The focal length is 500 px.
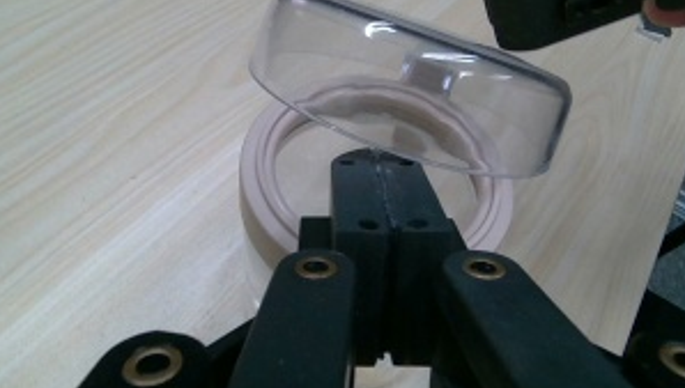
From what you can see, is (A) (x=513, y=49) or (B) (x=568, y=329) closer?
(B) (x=568, y=329)

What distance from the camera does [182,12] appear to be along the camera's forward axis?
33.2cm

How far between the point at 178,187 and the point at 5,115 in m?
0.104

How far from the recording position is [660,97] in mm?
343

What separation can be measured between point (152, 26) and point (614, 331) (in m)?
0.313

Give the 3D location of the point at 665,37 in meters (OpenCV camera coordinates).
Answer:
(0.254, -0.123, 0.392)

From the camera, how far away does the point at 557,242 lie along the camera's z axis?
25.5cm

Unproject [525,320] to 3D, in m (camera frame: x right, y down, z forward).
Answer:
(0.023, 0.016, 0.063)

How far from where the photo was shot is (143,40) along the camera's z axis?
0.309 m

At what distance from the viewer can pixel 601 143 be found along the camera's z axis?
1.004 ft

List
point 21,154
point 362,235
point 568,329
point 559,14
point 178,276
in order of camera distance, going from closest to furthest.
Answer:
1. point 568,329
2. point 362,235
3. point 559,14
4. point 178,276
5. point 21,154

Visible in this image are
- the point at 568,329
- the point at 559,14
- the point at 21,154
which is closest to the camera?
the point at 568,329

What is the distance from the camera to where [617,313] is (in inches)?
9.22

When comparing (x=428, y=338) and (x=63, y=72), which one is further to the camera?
(x=63, y=72)

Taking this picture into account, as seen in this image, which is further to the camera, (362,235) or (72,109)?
(72,109)

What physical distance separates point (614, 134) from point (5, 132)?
349 millimetres

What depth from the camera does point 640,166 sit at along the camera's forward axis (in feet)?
0.979

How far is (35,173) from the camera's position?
239 millimetres

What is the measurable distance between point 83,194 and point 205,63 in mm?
112

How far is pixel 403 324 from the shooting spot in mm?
85

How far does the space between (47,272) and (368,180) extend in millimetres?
173

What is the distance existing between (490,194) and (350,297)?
0.264 feet

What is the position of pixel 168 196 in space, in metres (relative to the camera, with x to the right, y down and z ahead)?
(-0.084, 0.001, 0.242)
